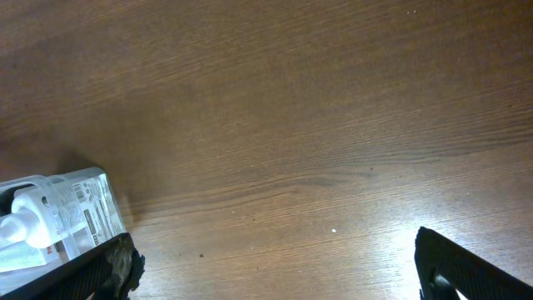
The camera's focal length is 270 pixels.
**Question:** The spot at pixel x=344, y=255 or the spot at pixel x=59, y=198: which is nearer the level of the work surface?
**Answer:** the spot at pixel x=344, y=255

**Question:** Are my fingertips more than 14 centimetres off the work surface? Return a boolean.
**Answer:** true

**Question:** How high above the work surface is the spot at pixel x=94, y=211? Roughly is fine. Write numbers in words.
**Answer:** five centimetres

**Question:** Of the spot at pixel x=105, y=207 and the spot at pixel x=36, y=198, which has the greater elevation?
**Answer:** the spot at pixel x=36, y=198

